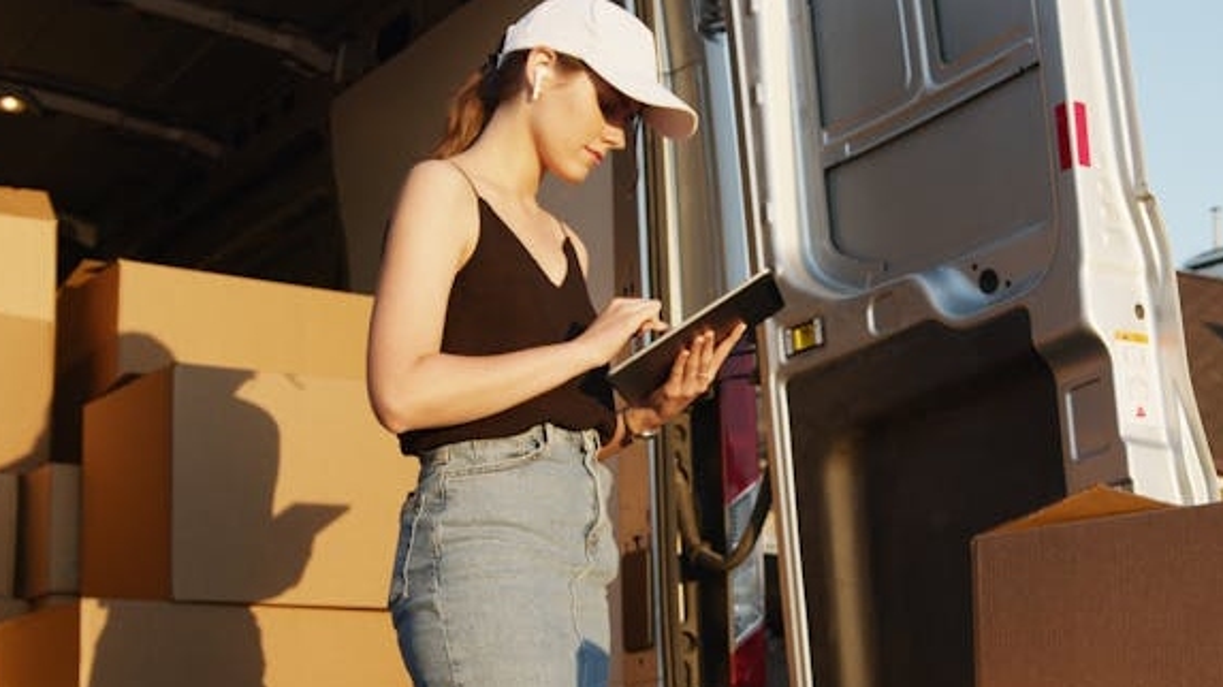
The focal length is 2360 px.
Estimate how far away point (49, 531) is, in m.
4.105
